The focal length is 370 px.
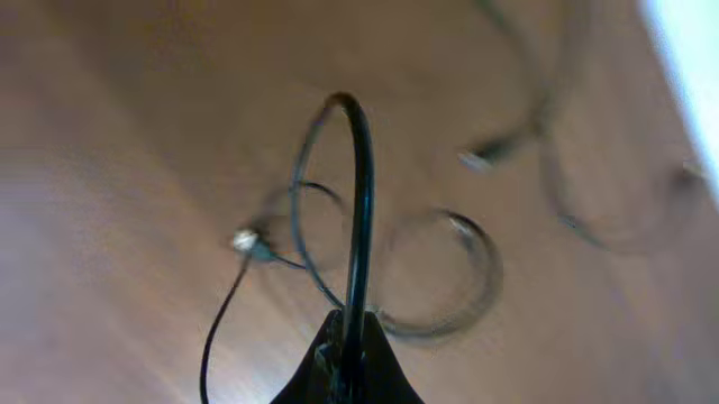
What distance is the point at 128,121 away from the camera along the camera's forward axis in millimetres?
248

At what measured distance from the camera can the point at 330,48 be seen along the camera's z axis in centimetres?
27.7

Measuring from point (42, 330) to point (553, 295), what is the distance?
0.428 metres

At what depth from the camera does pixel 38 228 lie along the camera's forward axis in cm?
24.2

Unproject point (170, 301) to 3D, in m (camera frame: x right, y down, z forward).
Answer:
(-0.141, 0.073, 0.269)

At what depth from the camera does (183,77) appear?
0.253 meters

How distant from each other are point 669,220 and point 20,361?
23.35 inches

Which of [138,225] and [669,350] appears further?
[669,350]

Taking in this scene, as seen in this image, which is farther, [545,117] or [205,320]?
[545,117]

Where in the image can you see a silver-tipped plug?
[245, 240]

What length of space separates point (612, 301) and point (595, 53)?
0.254m

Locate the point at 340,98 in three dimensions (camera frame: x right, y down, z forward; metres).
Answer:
(-0.015, -0.081, 0.283)

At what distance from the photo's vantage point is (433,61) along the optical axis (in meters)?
0.300

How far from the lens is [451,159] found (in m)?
0.315

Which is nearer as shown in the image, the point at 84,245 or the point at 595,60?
the point at 84,245

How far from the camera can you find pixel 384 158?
0.979 feet

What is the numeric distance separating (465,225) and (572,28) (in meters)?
0.207

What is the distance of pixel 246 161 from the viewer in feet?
0.888
